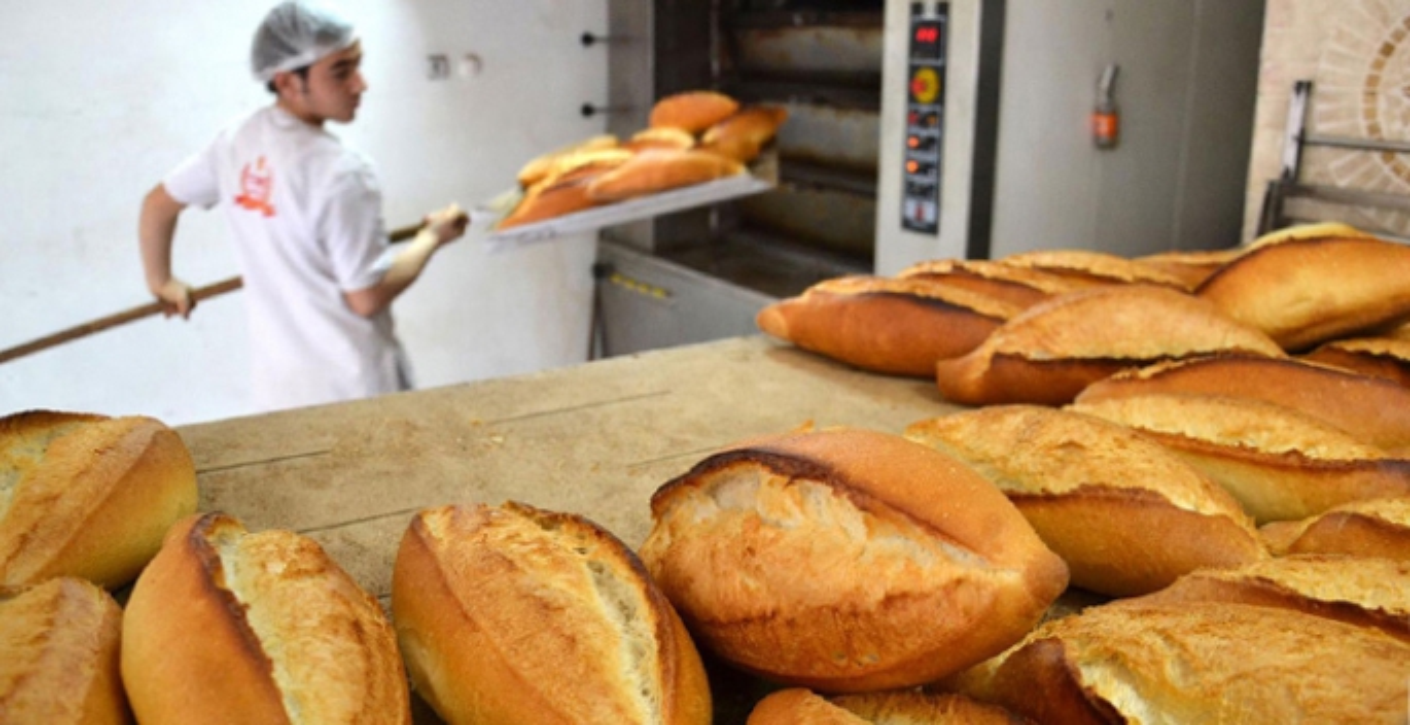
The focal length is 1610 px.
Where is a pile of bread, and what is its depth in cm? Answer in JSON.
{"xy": [647, 157], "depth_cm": 320.3}
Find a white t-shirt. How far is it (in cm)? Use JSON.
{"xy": [301, 256], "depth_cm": 314.9}
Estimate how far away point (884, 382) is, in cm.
226.2
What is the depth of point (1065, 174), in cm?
311.7
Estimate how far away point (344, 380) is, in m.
3.271
